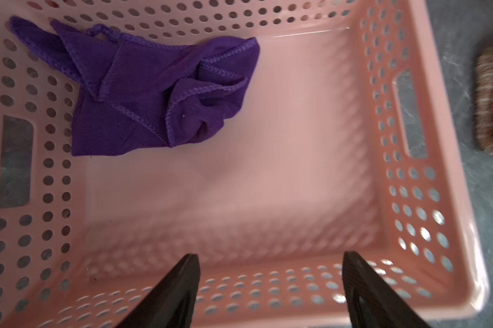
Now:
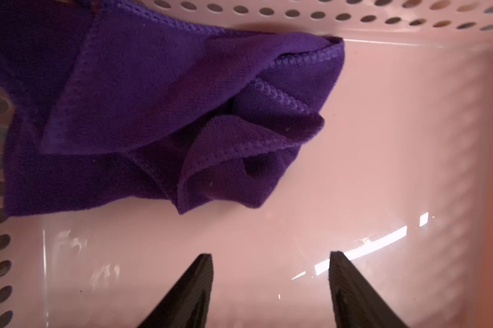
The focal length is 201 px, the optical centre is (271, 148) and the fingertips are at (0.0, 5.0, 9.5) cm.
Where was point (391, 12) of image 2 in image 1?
[274, 16]
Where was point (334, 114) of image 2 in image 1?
[262, 84]
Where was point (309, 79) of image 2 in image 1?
[239, 62]
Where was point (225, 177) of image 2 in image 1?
[191, 112]
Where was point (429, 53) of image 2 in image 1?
[311, 36]
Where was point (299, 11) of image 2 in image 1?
[225, 26]
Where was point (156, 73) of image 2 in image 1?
[152, 68]
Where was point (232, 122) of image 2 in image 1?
[190, 80]
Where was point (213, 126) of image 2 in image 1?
[180, 82]
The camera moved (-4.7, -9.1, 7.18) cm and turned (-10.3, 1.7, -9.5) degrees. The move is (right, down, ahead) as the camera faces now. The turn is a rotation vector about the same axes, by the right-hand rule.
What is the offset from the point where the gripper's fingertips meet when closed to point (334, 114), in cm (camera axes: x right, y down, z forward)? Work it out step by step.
In image 1: (262, 84)
Lens distortion: small
Corrected for the turn = (262, 84) rotated by (10.3, -1.7, 9.5) degrees = (270, 40)
Shift in y = 40 - 114 = -74 px
Pixels from centre = 40 - 148 = -108 px
Depth = (focal length * move down - pixels from centre * move ahead) / shift = (201 * (-9.1) - (-108) * 7.18) / (-74) = (-1829.1 - (-775.44)) / (-74) = -1053.66 / (-74) = 14.2 cm
Right of the camera = (x - centre x) * depth / focal length = (334 - 271) * 14.2 / 201 = 4.5 cm
Down from the camera = (y - centre y) * depth / focal length = (114 - 148) * 14.2 / 201 = -2.4 cm
From the fingertips = (right, down, depth) - fingertips = (4.5, -2.4, 14.2) - (0.0, 5.0, 9.5) = (4.5, -7.4, 4.7) cm
Between the fingers? no
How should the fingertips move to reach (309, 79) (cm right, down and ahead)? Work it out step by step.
In image 1: (239, 62)
Lens distortion: small
Corrected for the turn = (239, 62) rotated by (10.3, -1.7, 9.5) degrees = (249, 9)
Shift in y = 9 - 79 = -70 px
Pixels from centre = 9 - 148 = -139 px
Depth = (focal length * move down - pixels from centre * move ahead) / shift = (201 * (-9.1) - (-139) * 7.18) / (-70) = (-1829.1 - (-998.02)) / (-70) = -831.08 / (-70) = 11.9 cm
Right of the camera: about 2.2 cm
Down from the camera: about -3.8 cm
From the fingertips = (right, down, depth) - fingertips = (2.2, -3.8, 11.9) - (0.0, 5.0, 9.5) = (2.2, -8.8, 2.4) cm
Between the fingers? no
